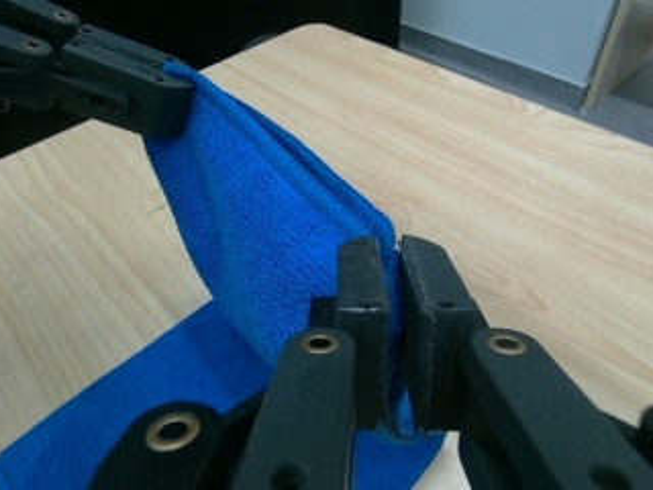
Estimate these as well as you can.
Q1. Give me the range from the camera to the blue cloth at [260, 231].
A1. 128 mm

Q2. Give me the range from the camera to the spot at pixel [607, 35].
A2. 1194 mm

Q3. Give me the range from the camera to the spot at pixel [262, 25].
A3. 1498 mm

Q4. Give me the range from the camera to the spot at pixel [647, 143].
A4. 1203 mm

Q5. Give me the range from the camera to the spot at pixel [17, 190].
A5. 373 mm

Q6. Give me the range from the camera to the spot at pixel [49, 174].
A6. 384 mm

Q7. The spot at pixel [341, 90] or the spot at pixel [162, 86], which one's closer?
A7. the spot at pixel [162, 86]

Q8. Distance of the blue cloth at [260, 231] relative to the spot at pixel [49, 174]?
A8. 338 mm

